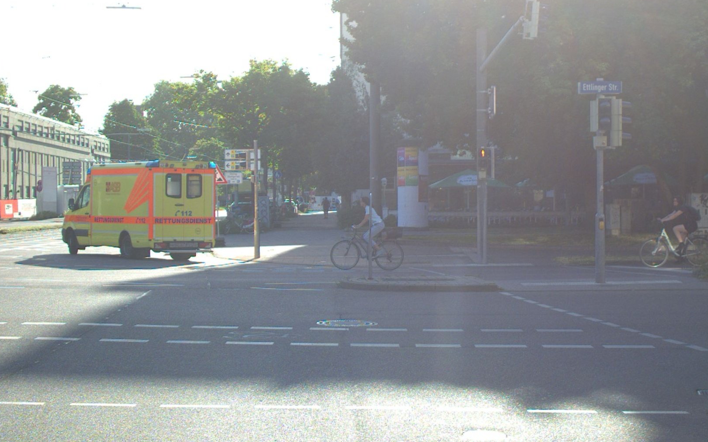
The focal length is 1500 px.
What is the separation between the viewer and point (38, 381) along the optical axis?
42.1 feet

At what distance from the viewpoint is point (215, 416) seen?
11068 millimetres

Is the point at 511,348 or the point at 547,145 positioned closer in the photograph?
the point at 511,348

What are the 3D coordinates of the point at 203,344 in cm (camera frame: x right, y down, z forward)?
(-163, 134, 1623)

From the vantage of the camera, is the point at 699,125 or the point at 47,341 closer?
the point at 47,341

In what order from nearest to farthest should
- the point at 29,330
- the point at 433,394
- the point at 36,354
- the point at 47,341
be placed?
the point at 433,394 < the point at 36,354 < the point at 47,341 < the point at 29,330

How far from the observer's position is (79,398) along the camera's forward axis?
11756mm

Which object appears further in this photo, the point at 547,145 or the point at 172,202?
the point at 547,145

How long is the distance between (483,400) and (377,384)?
3.90 feet

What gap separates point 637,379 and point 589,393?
4.09 feet

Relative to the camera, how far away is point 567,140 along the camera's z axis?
156ft

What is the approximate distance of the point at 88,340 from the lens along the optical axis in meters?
16.3

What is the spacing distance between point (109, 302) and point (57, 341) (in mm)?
5420

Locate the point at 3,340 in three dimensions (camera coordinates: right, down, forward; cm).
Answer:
(-380, 129, 1625)

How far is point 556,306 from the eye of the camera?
70.7 feet

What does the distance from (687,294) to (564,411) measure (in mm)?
12278

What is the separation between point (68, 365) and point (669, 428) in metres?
5.93

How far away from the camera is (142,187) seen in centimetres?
4207

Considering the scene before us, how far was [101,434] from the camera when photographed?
1008 cm

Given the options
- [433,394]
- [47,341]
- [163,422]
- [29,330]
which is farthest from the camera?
[29,330]

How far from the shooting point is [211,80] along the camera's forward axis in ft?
259

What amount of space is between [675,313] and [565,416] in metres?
9.51

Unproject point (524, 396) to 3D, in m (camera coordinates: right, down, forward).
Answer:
(1.42, 1.45, 12.42)
